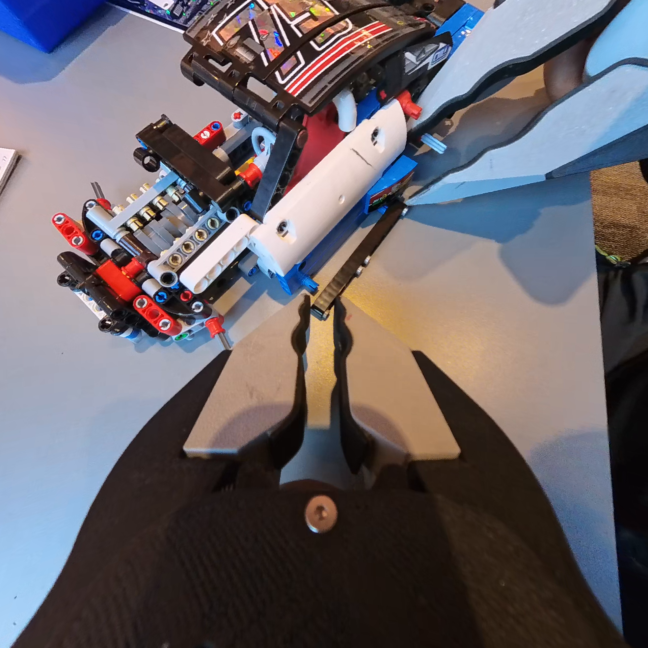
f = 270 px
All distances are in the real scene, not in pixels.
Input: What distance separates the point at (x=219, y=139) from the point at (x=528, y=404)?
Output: Roughly 0.220 m.
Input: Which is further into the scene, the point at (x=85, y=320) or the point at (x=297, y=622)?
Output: The point at (x=85, y=320).
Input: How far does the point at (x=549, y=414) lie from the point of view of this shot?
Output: Roughly 0.141 m.
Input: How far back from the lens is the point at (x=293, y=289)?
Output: Roughly 0.147 m.
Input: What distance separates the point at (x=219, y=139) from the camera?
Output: Roughly 0.152 m.
